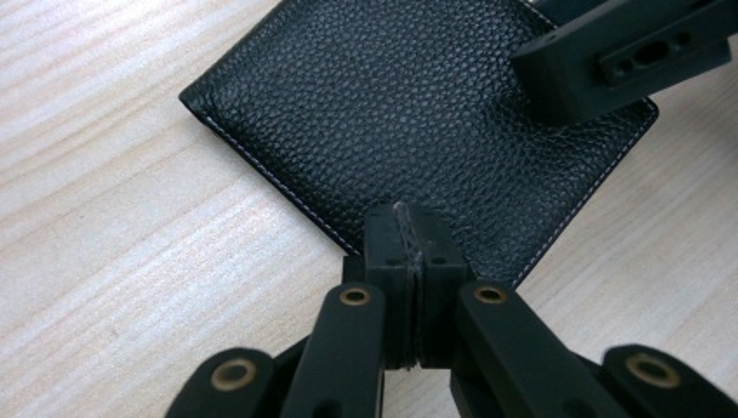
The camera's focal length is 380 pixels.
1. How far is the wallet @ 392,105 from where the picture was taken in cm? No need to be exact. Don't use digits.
twelve centimetres
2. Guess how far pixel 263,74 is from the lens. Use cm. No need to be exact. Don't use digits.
twelve centimetres
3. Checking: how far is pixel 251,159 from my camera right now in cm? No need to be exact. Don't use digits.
twelve centimetres
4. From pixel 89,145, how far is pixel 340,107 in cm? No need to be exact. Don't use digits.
eight centimetres
